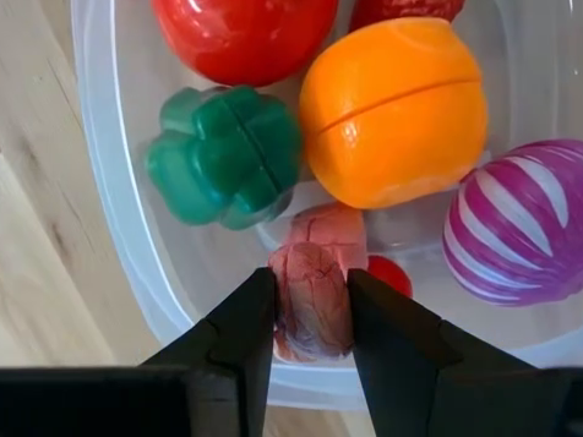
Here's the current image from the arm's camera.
**Which side of the red tomato at pixel (246, 39) needs a block so the purple striped onion can't slide sideways into it, left or right, from the camera's view?**
right

**If the arm slides the purple striped onion to the left in the image, does that move it away from or toward the red tomato at pixel (246, 39)?**
toward

**Moving your eyes upward from the bottom of the picture, which do you hit first: the red tomato at pixel (246, 39) or the purple striped onion?**
the purple striped onion

**Reading the image line by line, starting at the top like a page of text, which of the red tomato at pixel (246, 39) or the purple striped onion comes earlier?**
the red tomato

